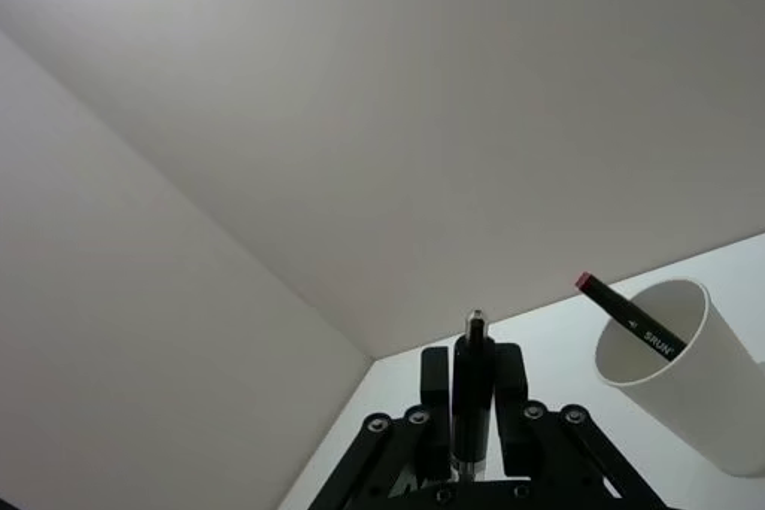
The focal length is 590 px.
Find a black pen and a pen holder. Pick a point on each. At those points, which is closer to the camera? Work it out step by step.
Black pen: at (624, 310), depth ≈ 40.3 cm
Pen holder: at (713, 395), depth ≈ 34.7 cm
Depths: 34.7 < 40.3
Answer: pen holder
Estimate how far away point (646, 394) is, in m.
0.350
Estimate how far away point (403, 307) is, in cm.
93.0
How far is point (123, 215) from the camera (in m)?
0.891
